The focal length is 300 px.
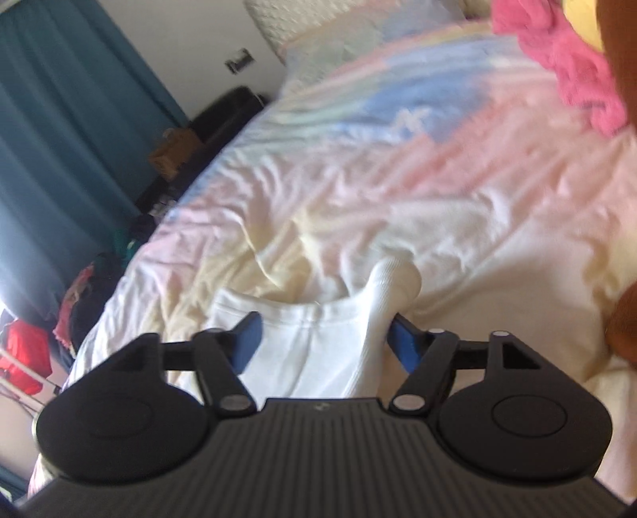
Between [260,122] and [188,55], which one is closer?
[260,122]

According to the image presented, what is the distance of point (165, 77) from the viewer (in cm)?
143.7

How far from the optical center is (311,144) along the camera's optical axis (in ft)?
1.640

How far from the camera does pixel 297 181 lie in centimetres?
43.1

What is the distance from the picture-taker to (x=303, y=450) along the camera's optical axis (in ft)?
0.146

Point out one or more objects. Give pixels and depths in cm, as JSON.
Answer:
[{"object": "white garment", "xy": [318, 338], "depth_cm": 22.1}, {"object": "bedspread", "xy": [398, 179], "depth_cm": 30.9}]

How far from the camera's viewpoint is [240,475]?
0.123 feet

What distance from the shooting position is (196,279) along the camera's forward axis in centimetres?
40.6

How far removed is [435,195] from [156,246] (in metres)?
0.556

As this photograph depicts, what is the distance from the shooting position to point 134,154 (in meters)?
1.423

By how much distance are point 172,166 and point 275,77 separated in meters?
0.688

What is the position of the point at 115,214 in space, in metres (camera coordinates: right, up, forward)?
(-1.158, 0.195, 1.340)

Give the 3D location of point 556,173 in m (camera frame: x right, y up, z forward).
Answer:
(0.201, 0.066, 0.193)

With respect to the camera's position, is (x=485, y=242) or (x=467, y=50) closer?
(x=485, y=242)

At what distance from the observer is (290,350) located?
22.8 centimetres

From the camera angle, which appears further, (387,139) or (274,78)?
(274,78)

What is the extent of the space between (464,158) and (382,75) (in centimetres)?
39.4

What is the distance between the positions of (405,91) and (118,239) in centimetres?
127.8
